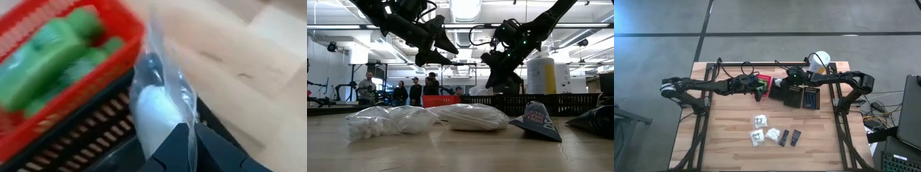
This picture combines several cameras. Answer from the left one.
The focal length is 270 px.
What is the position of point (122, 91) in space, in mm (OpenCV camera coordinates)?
(-20, 4, 179)

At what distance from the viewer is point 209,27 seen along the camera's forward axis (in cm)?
23.6

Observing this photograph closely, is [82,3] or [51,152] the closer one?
[51,152]

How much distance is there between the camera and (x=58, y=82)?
22.0 cm

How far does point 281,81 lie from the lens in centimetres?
19.5

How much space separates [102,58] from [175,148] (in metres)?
0.153

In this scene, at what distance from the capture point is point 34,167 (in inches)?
7.16

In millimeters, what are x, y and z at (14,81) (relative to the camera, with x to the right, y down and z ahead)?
(-105, -3, 209)

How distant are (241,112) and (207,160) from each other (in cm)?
12.7

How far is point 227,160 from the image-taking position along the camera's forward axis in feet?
0.233

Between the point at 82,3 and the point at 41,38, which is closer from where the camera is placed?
the point at 41,38

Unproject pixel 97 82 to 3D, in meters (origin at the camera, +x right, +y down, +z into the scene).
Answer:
(-0.038, -0.002, 0.187)

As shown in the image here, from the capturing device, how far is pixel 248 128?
0.188 metres

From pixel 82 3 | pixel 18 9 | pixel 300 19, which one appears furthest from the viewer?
pixel 82 3

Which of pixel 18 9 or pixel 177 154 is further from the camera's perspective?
pixel 18 9

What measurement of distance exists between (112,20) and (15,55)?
3.16 inches

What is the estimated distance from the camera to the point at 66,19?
8.72 inches

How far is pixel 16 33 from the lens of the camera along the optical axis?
0.247 m

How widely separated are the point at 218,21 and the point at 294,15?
6.3cm

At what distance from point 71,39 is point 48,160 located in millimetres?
92

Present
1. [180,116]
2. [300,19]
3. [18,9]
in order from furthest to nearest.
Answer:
[18,9] → [300,19] → [180,116]

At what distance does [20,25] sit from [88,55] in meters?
0.074

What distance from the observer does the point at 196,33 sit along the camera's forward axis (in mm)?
238
